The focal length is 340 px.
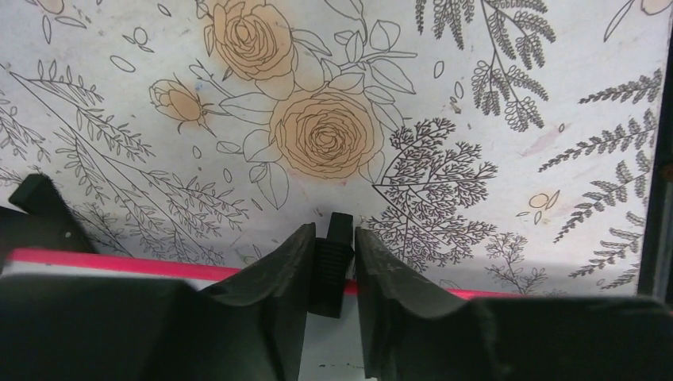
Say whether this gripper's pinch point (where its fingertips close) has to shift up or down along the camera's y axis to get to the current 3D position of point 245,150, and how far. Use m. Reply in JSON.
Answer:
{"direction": "up", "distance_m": 0.036}

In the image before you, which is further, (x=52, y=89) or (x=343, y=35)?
(x=52, y=89)

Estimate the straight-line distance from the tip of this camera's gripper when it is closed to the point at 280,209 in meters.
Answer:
0.028

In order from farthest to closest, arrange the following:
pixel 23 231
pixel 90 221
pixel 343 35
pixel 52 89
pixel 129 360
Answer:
1. pixel 90 221
2. pixel 23 231
3. pixel 52 89
4. pixel 343 35
5. pixel 129 360

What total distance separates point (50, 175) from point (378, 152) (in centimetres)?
15.2

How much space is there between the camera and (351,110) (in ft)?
0.398

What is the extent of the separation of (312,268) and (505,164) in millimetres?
83

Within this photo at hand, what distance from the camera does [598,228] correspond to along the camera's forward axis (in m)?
0.144

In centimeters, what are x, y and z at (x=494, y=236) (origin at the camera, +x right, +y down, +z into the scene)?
(7.0, 1.9, 15.3)

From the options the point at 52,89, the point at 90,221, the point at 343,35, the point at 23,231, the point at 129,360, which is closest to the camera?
the point at 129,360

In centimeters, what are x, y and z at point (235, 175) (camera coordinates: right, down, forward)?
(-4.4, -0.8, 14.6)

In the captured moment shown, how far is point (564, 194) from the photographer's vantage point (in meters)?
0.135

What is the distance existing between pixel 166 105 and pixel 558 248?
177 mm

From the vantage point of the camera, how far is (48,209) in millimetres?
160

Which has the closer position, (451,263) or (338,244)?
(338,244)

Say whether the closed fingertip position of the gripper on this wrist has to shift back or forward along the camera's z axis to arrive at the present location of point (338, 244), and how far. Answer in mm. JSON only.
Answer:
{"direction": "back", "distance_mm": 20}

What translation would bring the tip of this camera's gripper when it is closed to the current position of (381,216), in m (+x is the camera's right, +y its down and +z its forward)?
(0.021, -0.009, 0.004)

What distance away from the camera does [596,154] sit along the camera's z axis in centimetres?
12.3

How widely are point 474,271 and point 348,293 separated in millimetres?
72

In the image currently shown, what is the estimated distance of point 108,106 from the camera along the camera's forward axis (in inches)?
5.13

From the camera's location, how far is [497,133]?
12.1 cm

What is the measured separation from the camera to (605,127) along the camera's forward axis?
11.6 centimetres

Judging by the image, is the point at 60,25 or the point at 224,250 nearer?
the point at 60,25

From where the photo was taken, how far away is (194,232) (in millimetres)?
173

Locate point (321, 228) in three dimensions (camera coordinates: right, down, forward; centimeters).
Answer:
(-0.8, 1.6, 16.2)

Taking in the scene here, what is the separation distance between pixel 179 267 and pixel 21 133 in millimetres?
88

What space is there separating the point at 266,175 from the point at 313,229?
0.101 feet
